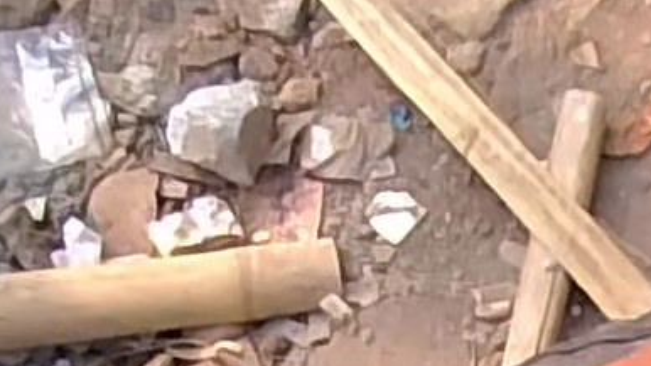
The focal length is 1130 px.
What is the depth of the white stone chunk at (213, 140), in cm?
85.1
